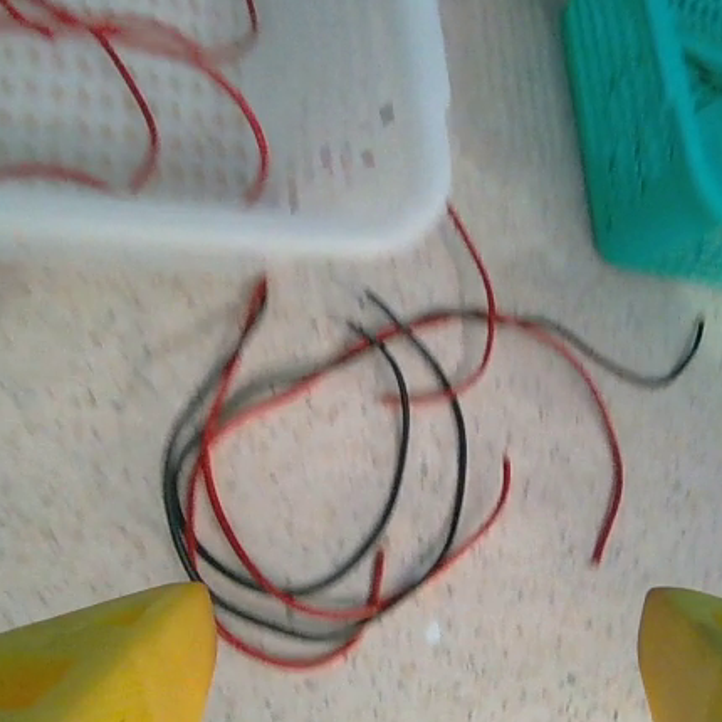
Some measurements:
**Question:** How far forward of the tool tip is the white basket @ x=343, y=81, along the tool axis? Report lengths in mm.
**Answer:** 223

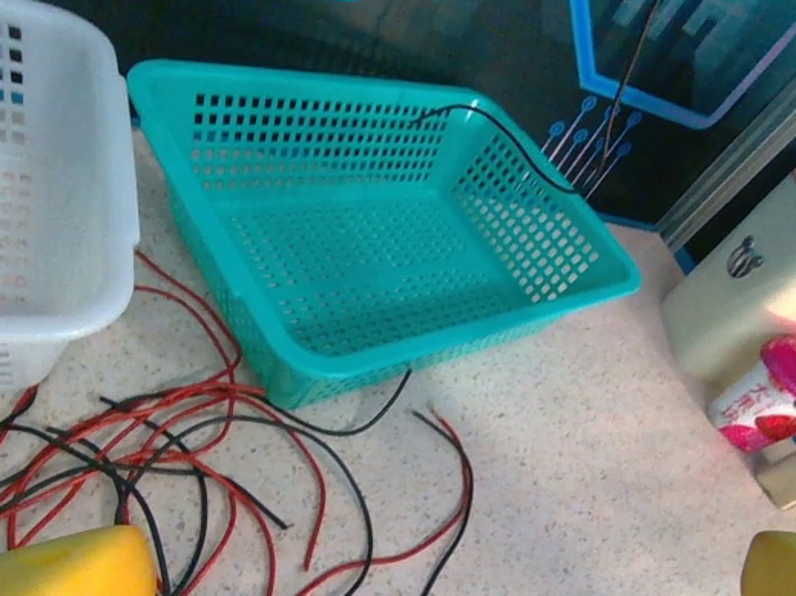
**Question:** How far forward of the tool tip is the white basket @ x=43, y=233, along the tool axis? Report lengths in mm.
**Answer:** 302

